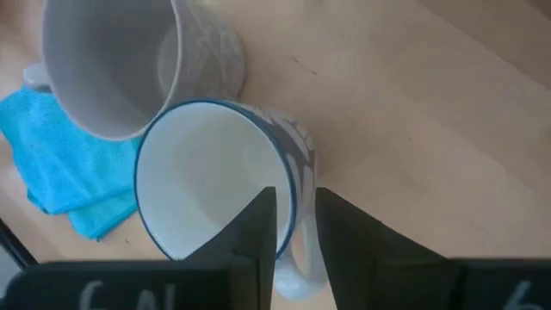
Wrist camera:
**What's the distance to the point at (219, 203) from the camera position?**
Measured from the camera, the point at (219, 203) is 0.159m away.

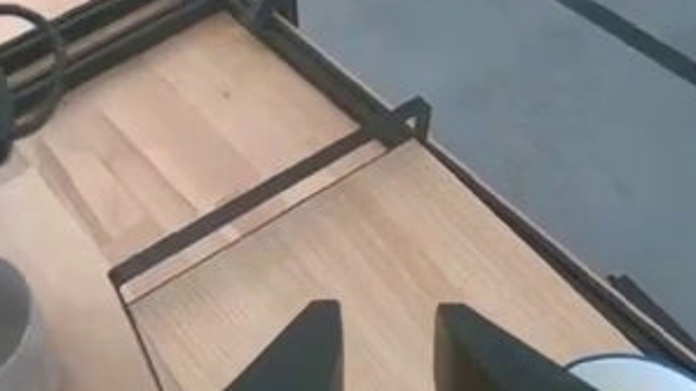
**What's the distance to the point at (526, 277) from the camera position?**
Measured from the camera, the point at (526, 277) is 0.408m away.

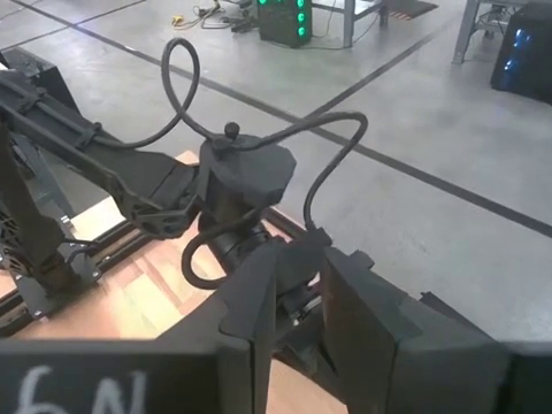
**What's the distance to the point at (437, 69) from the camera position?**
Measured from the camera, the point at (437, 69) is 2.904m away.

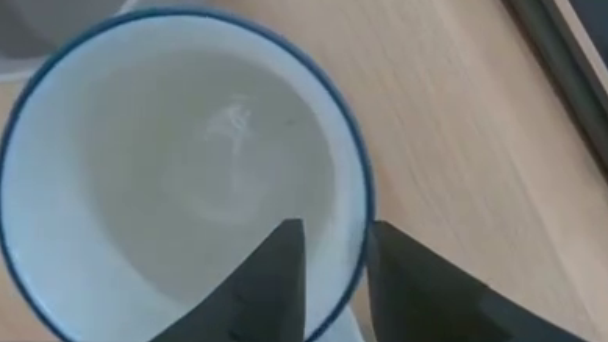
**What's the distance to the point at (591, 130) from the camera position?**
Measured from the camera, the point at (591, 130) is 0.348m away.

